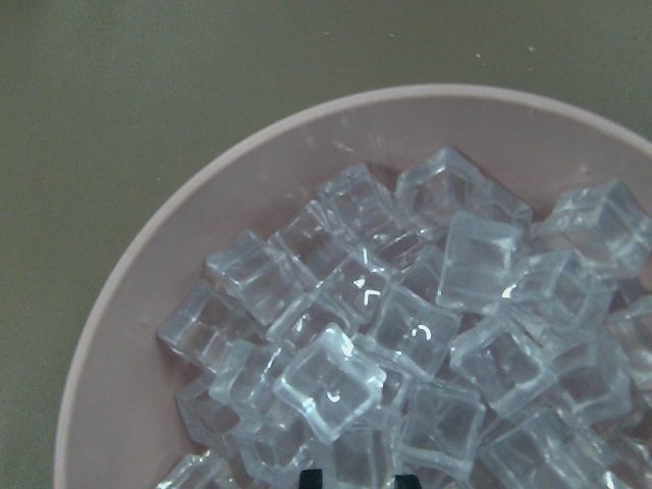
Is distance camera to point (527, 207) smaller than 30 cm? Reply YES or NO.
YES
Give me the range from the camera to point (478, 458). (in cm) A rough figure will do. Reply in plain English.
The camera's distance to point (478, 458) comes out to 15 cm.
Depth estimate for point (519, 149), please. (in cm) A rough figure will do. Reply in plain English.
Relative to the camera, point (519, 149) sits at a depth of 14 cm.
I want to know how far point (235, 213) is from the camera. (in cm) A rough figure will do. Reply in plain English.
The camera depth at point (235, 213) is 15 cm.
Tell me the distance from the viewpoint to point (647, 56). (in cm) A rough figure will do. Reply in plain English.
From the lens, point (647, 56) is about 23 cm away.
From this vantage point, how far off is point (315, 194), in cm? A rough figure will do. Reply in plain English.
Along the camera's viewing axis, point (315, 194) is 16 cm out.
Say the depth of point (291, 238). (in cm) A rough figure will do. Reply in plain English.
The range from the camera to point (291, 238) is 16 cm.
